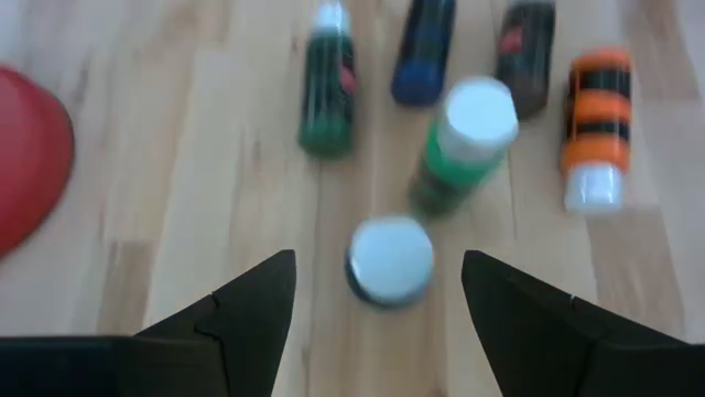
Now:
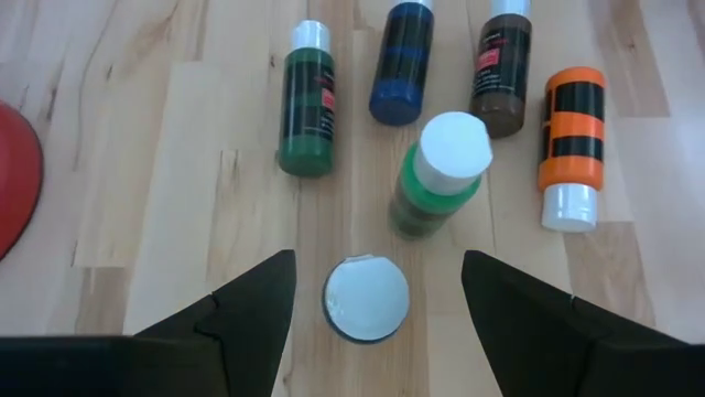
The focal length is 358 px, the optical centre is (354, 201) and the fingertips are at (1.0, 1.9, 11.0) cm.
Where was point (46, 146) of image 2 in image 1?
[77, 125]
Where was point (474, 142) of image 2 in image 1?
[500, 109]
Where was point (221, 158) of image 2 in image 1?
[244, 138]
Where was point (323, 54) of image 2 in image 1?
[344, 36]
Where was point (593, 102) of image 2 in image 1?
[619, 82]
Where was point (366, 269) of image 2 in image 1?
[391, 230]
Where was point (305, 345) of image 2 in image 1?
[324, 322]
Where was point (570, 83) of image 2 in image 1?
[595, 63]
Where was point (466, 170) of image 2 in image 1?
[492, 138]
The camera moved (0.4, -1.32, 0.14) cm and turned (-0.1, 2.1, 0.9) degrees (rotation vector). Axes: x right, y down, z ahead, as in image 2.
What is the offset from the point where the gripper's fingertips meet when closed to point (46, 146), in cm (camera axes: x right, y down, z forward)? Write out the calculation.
Same point in image 1: (77, 125)
Lens distortion: small
Without the rotation = (77, 125) rotated by (0.1, -2.1, -0.9) degrees = (54, 127)
Shift in y = 127 − 146 = -19 px
Pixels from centre = 127 − 201 = -74 px
Depth = (focal length × move down − pixels from centre × move ahead) / shift = (358 × (-1.32) − (-74) × 0.14) / (-19) = (-472.56 − (-10.36)) / (-19) = -462.2 / (-19) = 24.3 cm
Right of the camera ≈ -21.2 cm
Down from the camera ≈ -3.9 cm
From the fingertips = (right, down, depth) − fingertips = (-21.2, -3.9, 24.3) − (1.0, 1.9, 11.0) = (-22.2, -5.8, 13.3) cm
Would closing now pinch that exact spot? no
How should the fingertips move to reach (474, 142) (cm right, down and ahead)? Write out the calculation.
Same point in image 1: (500, 109)
Lens distortion: small
Without the rotation = (500, 109) rotated by (0.1, -2.1, -0.9) degrees = (484, 107)
Shift in y = 107 − 142 = -35 px
Pixels from centre = 107 − 201 = -94 px
Depth = (focal length × move down − pixels from centre × move ahead) / shift = (358 × (-1.32) − (-94) × 0.14) / (-35) = (-472.56 − (-13.16)) / (-35) = -459.4 / (-35) = 13.1 cm
Right of the camera = (x − centre x) × depth / focal length = (474 − 354) × 13.1 / 358 = 4.4 cm
Down from the camera = (y − centre y) × depth / focal length = (142 − 201) × 13.1 / 358 = -2.2 cm
From the fingertips = (right, down, depth) − fingertips = (4.4, -2.2, 13.1) − (1.0, 1.9, 11.0) = (3.4, -4.1, 2.1) cm
Would closing now pinch that exact spot? no
